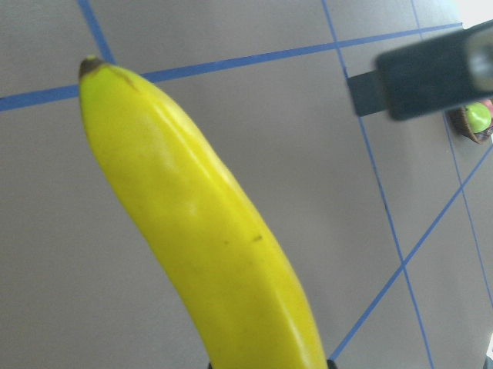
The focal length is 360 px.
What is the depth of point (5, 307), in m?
0.239
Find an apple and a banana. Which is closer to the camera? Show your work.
Apple: at (478, 114), depth ≈ 84.3 cm
Banana: at (232, 274), depth ≈ 11.1 cm
Depths: 11.1 < 84.3
Closer: banana
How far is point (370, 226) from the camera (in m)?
0.553
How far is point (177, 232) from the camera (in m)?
0.111
